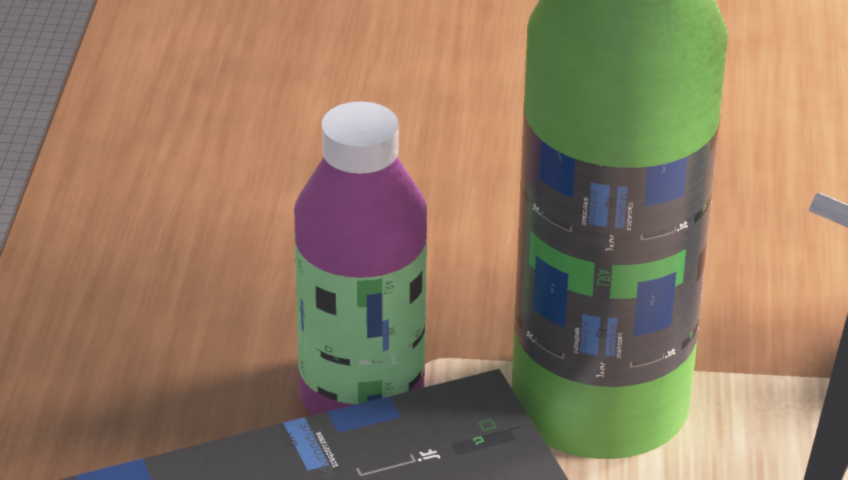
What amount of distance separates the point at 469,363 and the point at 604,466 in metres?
0.08

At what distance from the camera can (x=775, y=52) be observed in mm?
1269

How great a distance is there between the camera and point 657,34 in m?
0.91

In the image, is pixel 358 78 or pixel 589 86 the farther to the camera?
pixel 358 78

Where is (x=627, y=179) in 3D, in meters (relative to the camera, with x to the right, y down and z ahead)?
(0.077, -0.023, 0.942)

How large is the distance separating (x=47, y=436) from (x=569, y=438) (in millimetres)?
217

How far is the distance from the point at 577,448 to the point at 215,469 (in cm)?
15.1

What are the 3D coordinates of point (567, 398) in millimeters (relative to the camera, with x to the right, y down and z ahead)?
(58, 64, 1016)

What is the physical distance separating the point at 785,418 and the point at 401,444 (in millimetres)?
169

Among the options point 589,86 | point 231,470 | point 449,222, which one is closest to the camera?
point 589,86

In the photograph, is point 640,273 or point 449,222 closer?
point 640,273

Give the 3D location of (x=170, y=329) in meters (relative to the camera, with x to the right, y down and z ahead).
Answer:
(-0.111, 0.039, 1.095)

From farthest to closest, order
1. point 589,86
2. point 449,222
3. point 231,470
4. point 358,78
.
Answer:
point 358,78 → point 449,222 → point 231,470 → point 589,86

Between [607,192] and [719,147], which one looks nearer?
[607,192]

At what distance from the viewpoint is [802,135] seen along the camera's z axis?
1213 mm

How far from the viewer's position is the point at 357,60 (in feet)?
4.13

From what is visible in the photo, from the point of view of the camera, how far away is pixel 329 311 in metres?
1.01

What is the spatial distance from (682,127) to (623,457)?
16.5 centimetres

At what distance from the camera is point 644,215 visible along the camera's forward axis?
954 millimetres

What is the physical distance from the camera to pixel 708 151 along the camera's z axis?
0.96 meters

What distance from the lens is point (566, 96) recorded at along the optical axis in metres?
0.93

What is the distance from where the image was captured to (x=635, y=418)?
1020 millimetres

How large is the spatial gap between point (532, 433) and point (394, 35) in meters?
0.33
